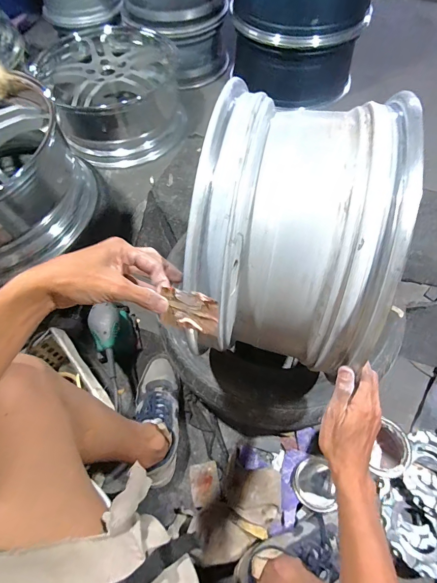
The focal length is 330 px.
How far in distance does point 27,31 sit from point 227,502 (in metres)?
2.255

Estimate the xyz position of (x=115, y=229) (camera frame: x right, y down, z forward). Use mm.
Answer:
(-323, -193, 1020)

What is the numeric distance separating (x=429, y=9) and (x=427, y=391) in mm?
1897

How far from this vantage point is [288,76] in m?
1.364

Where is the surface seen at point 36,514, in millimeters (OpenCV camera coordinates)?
(-183, 223, 328)

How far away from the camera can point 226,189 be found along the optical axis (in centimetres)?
38.5

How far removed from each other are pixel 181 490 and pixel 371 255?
0.598m

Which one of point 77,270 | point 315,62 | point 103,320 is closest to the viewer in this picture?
point 77,270

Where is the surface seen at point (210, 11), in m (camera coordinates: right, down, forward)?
(-0.032, -1.081, 1.262)

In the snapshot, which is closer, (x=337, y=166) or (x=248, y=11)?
(x=337, y=166)

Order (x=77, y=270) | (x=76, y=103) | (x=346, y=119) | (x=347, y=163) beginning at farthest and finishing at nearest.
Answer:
(x=76, y=103), (x=346, y=119), (x=347, y=163), (x=77, y=270)

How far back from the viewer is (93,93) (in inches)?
41.17

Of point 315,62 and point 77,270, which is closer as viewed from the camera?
point 77,270

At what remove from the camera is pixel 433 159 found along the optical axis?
109.7 centimetres

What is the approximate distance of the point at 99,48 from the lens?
3.907 ft

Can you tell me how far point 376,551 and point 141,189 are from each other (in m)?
1.116

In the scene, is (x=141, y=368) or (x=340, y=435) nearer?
(x=340, y=435)

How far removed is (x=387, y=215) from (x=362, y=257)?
0.051m

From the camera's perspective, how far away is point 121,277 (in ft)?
1.073

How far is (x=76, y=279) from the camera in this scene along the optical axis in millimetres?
313

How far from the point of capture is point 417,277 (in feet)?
2.911

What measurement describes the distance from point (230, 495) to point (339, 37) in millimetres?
1449

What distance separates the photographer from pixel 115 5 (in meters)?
1.370
